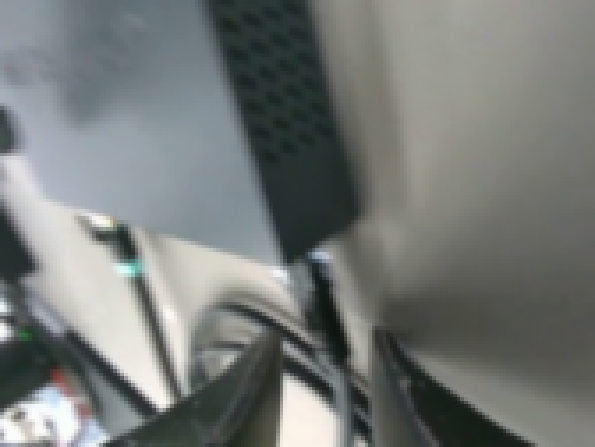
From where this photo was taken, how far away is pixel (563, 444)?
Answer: 116mm or so.
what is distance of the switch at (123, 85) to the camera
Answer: It's roughly 140mm from the lens.
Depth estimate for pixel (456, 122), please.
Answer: The depth is 104mm.
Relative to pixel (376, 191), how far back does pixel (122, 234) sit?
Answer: Something like 112mm.
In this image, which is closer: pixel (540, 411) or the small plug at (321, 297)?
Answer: Pixel (540, 411).
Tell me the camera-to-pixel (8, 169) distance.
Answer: 380mm from the camera.
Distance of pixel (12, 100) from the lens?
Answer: Pixel (12, 100) sits about 213mm away.
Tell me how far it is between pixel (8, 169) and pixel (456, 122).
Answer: Looks like 350mm.
